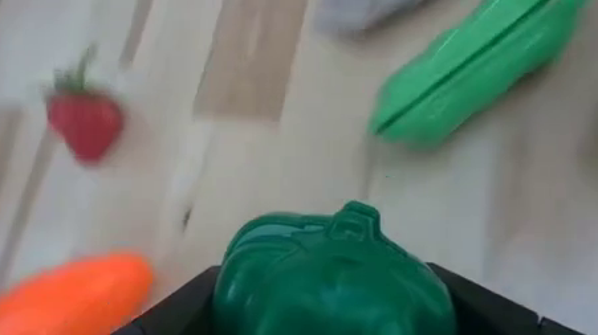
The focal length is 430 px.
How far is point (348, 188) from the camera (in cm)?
17.4
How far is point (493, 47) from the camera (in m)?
0.146
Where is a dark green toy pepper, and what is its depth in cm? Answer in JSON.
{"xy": [334, 323], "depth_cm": 6.9}
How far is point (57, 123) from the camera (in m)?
0.197
